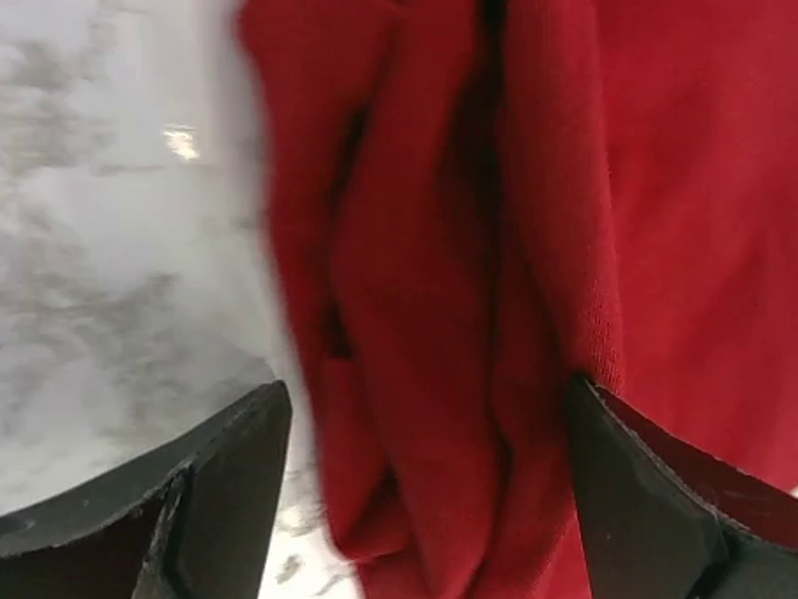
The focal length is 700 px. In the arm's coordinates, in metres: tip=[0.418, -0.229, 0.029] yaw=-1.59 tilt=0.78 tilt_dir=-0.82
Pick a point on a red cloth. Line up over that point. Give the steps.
Red cloth: pixel (572, 110)
Where the gripper would land: (420, 395)
Error right in the picture ≈ 0.021 m
Error up in the picture ≈ 0.059 m
Picture right, in the arm's axes = (cos(yaw), sin(yaw)) = (cos(-1.59), sin(-1.59)) = (-0.019, -1.000)
Picture up, in the arm's axes = (-sin(yaw), cos(yaw)) = (1.000, -0.019)
Move = error right * picture right + error up * picture up = 0.021 * (-0.019, -1.000) + 0.059 * (1.000, -0.019) = (0.059, -0.022) m
New position = tip + move = (0.418, -0.229) + (0.059, -0.022) = (0.477, -0.251) m
Distance to move = sqrt(0.059^2 + (-0.022)^2) = 0.063 m
Already lined up (within 0.02 m)? 0.063 >= 0.02, so no
